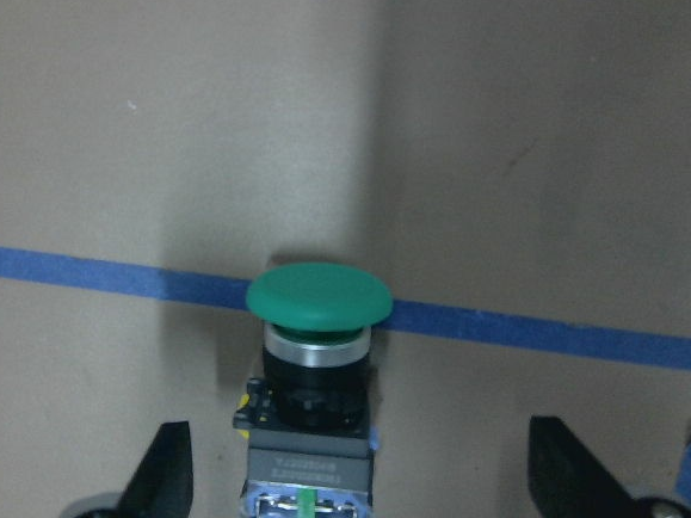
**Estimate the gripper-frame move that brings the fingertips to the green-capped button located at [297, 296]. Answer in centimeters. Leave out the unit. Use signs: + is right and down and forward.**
(-1.6, -4.3, -1.3)

